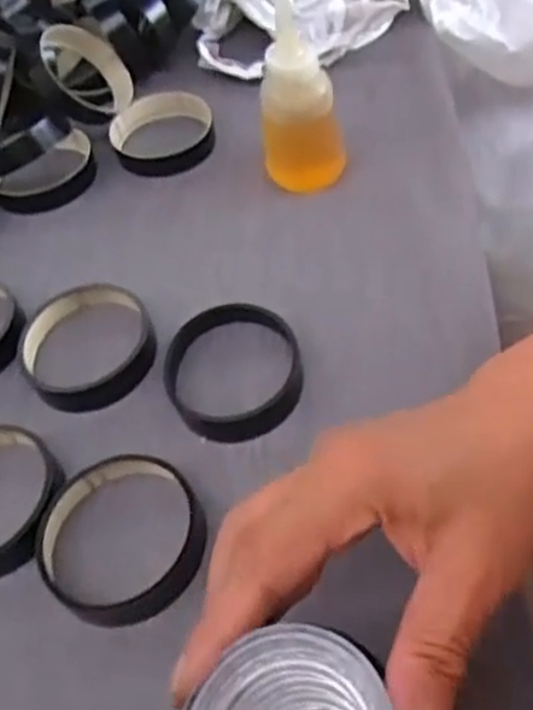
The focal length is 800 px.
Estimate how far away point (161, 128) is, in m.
0.525
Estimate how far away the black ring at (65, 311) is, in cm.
42.3
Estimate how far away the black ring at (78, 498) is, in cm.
34.7
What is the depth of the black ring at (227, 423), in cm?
40.2
